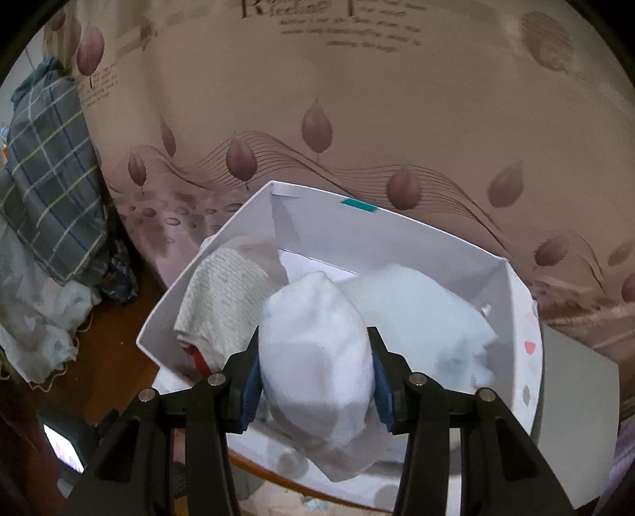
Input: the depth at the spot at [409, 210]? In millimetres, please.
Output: 376mm
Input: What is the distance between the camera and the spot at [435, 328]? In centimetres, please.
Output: 16.2cm
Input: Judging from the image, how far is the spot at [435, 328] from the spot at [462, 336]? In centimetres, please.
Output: 2.4cm
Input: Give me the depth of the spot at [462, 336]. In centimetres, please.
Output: 15.5cm
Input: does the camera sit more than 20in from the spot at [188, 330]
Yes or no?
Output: No
